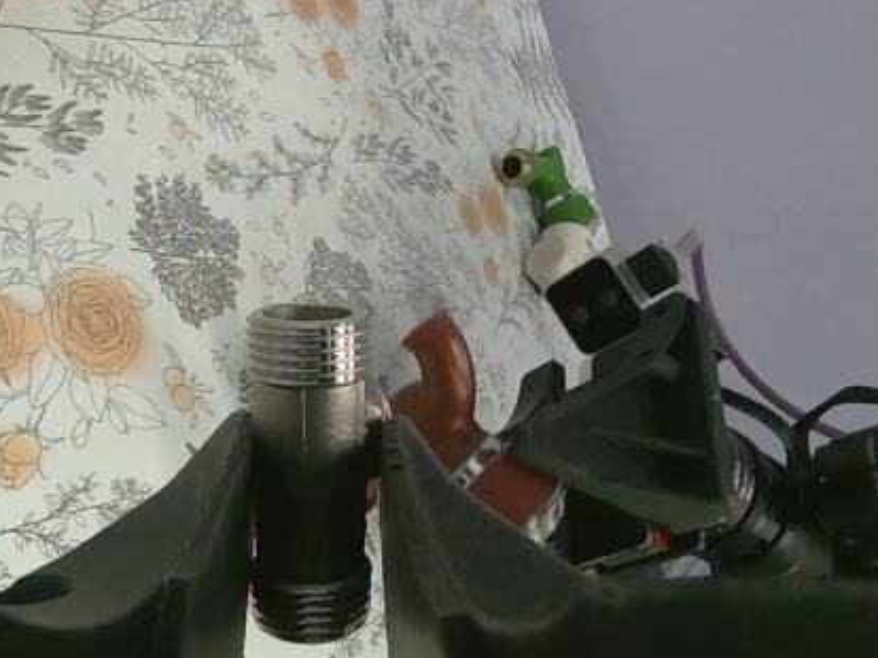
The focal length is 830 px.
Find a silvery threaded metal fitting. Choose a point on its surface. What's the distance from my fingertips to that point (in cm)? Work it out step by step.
Where the fingertips would meet: at (314, 432), depth ≈ 14.9 cm
Silvery threaded metal fitting: at (304, 349), depth ≈ 12.1 cm
Ahead = object depth - fingertip depth = 12.1 - 14.9 = -2.8 cm
Right of the fingertips ≈ -0.1 cm
Down from the fingertips ≈ -1.6 cm
Total distance = √(ahead² + right² + down²) = √((-2.8)² + (-0.1)² + (-1.6)²) = 3.2 cm
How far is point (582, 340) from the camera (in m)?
0.406
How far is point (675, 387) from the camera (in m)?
0.317
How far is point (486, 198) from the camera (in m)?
0.570
